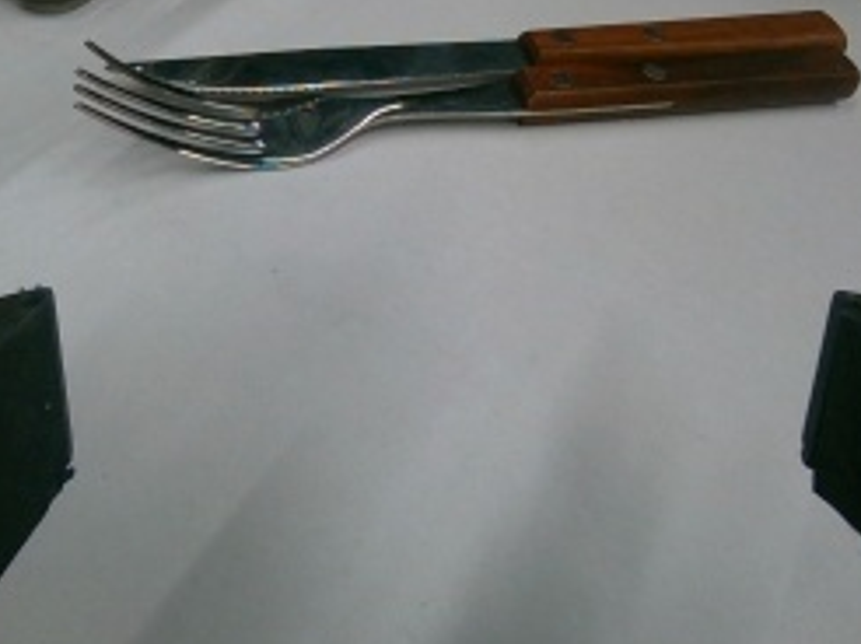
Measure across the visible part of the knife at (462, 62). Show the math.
True span ≈ 18.1 cm
Edges: (178, 86), (841, 31)
Apparent span = √((841 - 178)² + (86 - 31)²) = 665 px
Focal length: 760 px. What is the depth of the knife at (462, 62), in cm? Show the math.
Depth = focal length × true span / apparent span = 760 × 18.1 / 665 = 20.7 cm
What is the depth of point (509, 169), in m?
0.185
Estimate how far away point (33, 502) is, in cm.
7.8
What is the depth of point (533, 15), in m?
0.227
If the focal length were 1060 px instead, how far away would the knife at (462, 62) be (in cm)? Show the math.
Depth = focal length × true span / apparent span = 1060 × 18.1 / 665 = 28.9 cm
